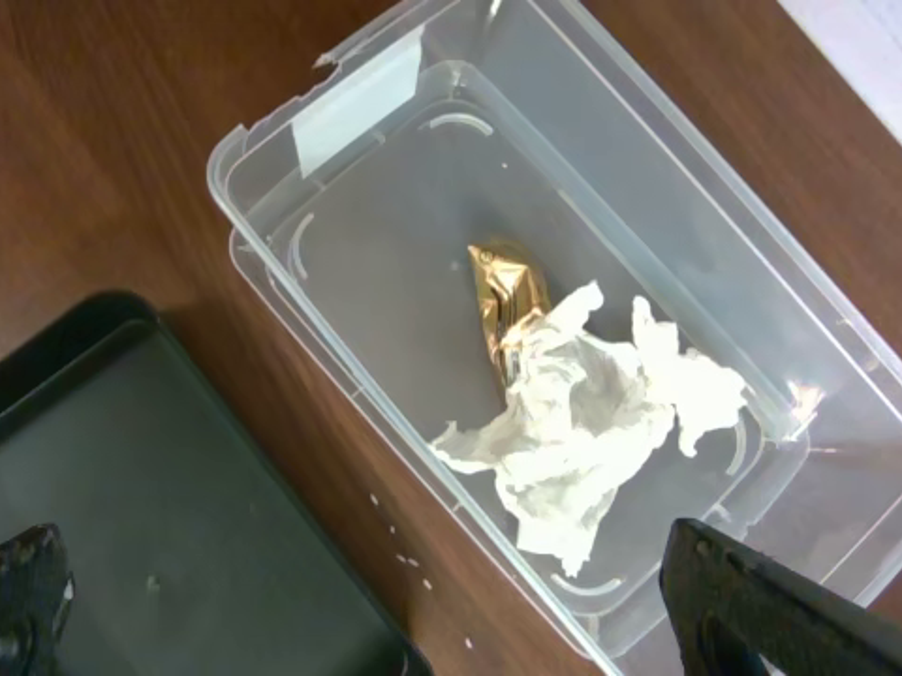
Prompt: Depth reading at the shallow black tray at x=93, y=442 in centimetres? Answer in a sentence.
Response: The camera sees the shallow black tray at a depth of 33.6 cm.

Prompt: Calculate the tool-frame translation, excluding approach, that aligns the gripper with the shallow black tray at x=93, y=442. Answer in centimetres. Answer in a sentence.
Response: To center the shallow black tray at x=93, y=442 on the tool axis, the gripper moves 15.4 cm to the left and 12.7 cm down.

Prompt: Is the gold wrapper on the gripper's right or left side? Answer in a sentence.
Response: With the gripper as reference, the gold wrapper sits to the right.

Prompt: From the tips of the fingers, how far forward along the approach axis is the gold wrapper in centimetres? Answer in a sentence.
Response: The along-axis distance from the fingertips to the gold wrapper works out to 24.0 cm.

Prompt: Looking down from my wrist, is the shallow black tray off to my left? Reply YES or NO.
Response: YES

